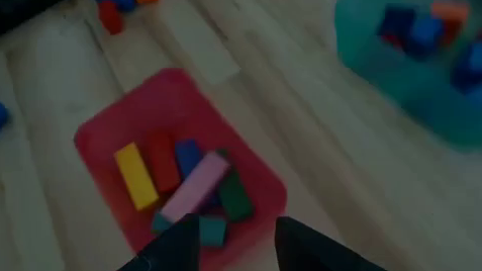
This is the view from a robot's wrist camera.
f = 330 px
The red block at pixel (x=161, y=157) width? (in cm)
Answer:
2.9
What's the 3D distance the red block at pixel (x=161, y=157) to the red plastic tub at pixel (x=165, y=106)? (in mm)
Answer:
55
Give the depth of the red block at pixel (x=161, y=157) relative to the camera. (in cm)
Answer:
34.4
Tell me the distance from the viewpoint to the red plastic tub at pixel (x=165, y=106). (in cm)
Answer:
35.0
